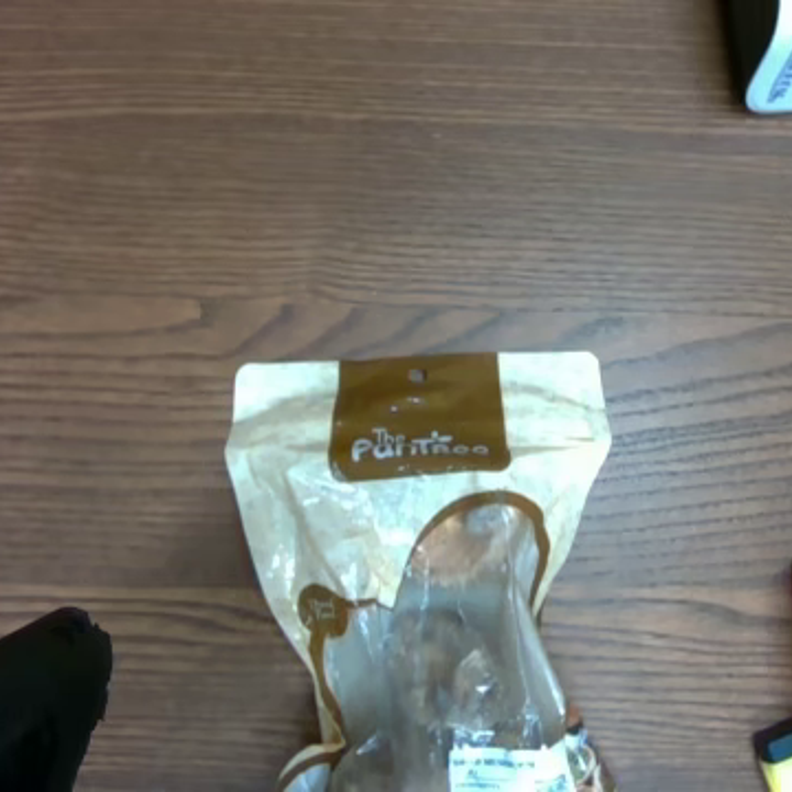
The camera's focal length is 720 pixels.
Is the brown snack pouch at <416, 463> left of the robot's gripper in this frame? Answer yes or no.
yes
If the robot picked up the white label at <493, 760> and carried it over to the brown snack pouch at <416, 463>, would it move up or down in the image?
up
